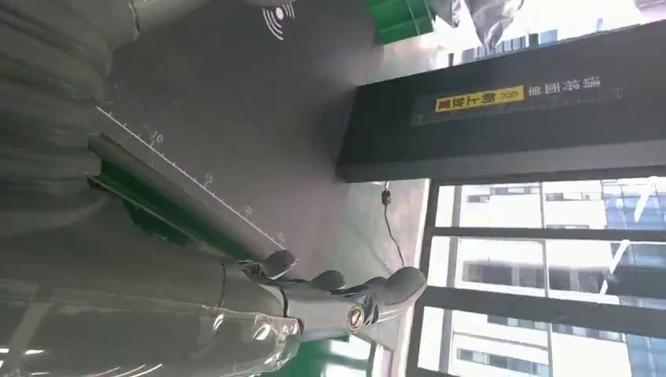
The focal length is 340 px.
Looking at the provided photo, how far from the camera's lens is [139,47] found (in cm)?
20.5

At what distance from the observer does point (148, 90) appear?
0.210m

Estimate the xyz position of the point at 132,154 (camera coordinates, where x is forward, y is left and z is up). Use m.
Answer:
(0.201, 0.120, 0.022)

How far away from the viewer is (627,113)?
10.84 inches

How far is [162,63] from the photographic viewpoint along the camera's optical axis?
218mm

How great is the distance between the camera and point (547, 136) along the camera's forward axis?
0.297 m

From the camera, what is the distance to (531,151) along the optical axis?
0.298m

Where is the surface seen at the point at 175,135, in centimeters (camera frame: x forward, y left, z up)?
(22.6, 10.5, 3.7)

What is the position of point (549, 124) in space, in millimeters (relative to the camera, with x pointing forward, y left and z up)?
(302, -194, 60)

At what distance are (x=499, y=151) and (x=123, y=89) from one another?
0.982 feet

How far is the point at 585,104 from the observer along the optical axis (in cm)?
29.5

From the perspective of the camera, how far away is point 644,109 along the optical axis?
271mm

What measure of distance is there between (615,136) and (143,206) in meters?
0.360

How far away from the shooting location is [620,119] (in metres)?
0.275
